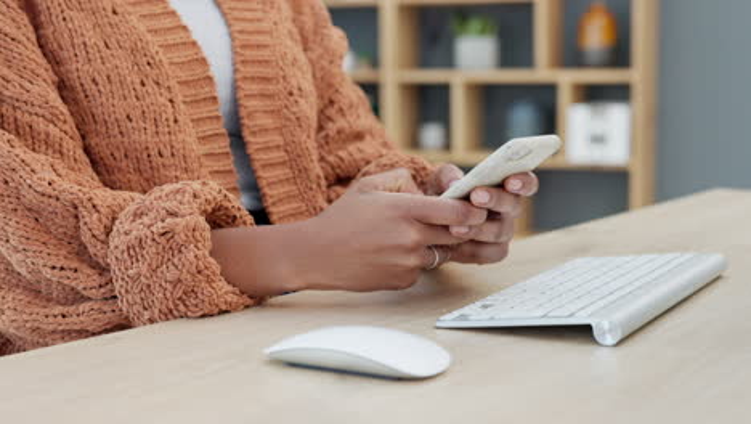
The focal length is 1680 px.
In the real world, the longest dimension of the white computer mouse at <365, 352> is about 10.5 cm.
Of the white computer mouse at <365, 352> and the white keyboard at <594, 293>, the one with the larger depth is the white keyboard.
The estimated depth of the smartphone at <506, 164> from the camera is 109.9 cm.
